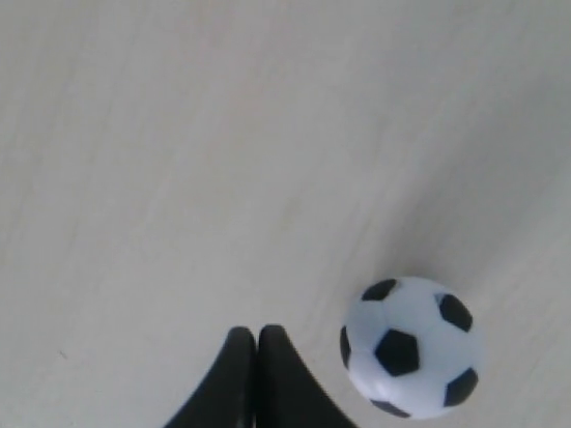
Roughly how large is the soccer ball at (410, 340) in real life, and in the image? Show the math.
Physical size ~ 3.3 cm
Edges: (410, 277), (410, 418)
Size in the image = 418 - 277 = 141 px
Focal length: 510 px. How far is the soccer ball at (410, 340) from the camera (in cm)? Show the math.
Depth = focal length * physical size / size in the image = 510 * 3.3 / 141 = 11.9 cm
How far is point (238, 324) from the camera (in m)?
0.153
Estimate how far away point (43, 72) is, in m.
0.135
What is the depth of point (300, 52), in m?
0.130
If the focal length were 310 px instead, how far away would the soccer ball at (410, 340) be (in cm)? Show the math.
Depth = focal length * physical size / size in the image = 310 * 3.3 / 141 = 7.3 cm
